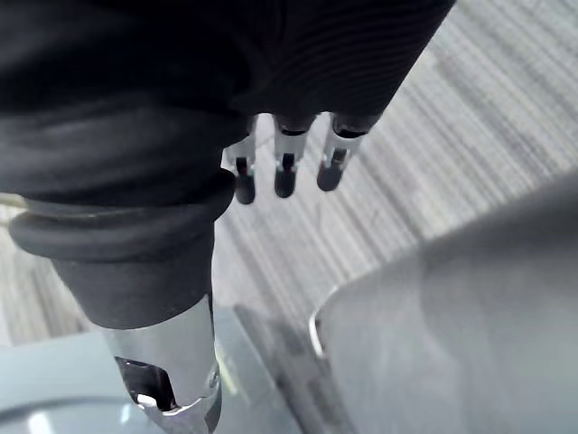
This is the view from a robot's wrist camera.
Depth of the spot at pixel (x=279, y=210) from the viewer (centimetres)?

Looking through the camera, the spot at pixel (x=279, y=210) is about 57.6 cm away.

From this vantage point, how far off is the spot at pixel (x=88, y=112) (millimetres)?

In this image, the depth of the spot at pixel (x=88, y=112) is roughly 41 mm.

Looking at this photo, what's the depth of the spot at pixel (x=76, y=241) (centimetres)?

The spot at pixel (x=76, y=241) appears at a camera distance of 4.9 cm.

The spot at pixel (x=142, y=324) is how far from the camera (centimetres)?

The estimated depth of the spot at pixel (x=142, y=324) from the camera is 6.3 cm.

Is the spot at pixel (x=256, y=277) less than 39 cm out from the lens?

No

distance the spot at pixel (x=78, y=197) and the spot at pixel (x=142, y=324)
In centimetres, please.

The segment joining the spot at pixel (x=78, y=197) and the spot at pixel (x=142, y=324) has a length of 3.2 cm.

